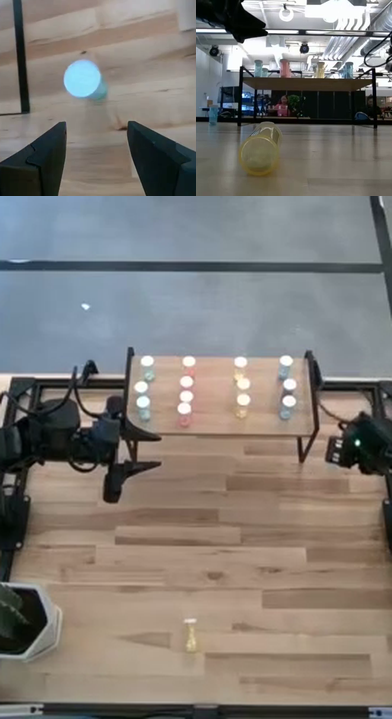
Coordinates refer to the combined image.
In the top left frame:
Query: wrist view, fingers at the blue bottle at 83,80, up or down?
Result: up
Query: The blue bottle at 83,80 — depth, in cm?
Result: 12.3cm
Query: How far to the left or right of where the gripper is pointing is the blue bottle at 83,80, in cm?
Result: 1.0cm to the left
